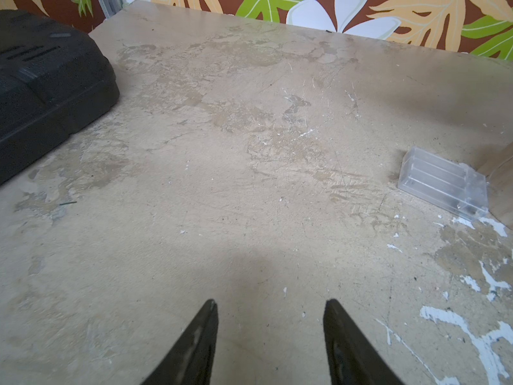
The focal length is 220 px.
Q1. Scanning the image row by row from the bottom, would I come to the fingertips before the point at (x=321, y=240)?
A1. Yes.

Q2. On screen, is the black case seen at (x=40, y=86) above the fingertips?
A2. Yes.

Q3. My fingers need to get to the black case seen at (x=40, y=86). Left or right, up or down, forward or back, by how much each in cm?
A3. Left 19.9cm, up 7.9cm and forward 14.1cm.

